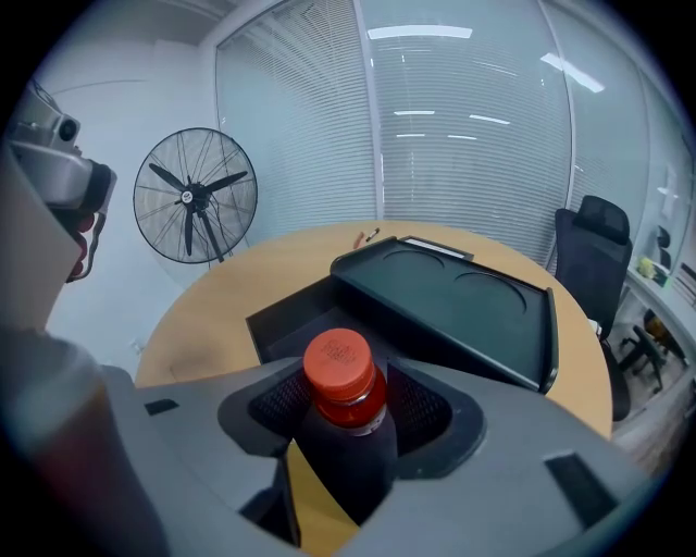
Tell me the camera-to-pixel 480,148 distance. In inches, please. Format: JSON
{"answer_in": 20.5}
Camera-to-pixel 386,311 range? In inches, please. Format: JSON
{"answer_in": 6.1}
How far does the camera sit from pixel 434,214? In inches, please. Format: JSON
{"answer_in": 29.9}
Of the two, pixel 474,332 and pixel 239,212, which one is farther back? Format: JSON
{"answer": "pixel 239,212"}
